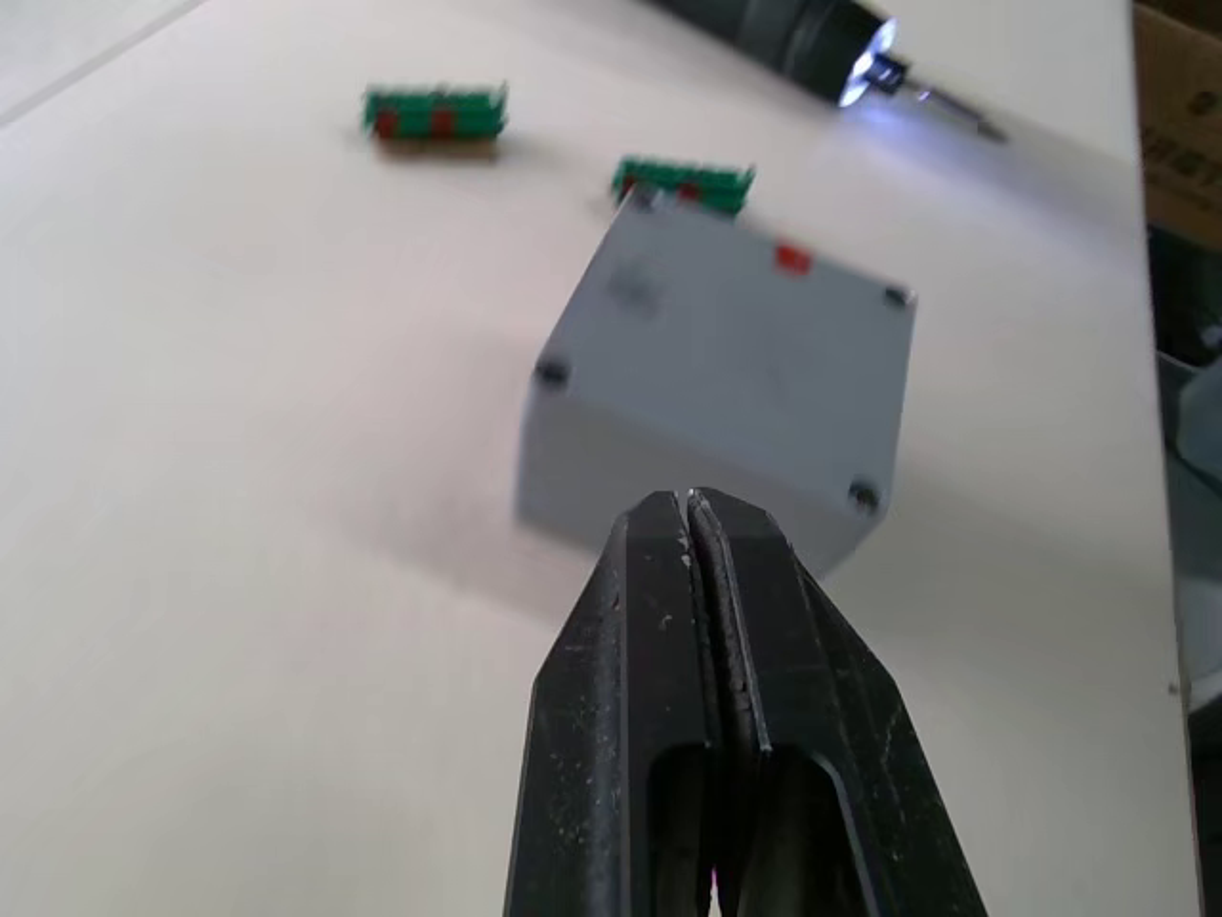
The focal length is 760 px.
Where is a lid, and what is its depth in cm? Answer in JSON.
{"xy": [757, 316], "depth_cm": 17.6}
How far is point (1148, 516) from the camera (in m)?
0.245
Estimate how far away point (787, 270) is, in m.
0.187
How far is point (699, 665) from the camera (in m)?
0.063
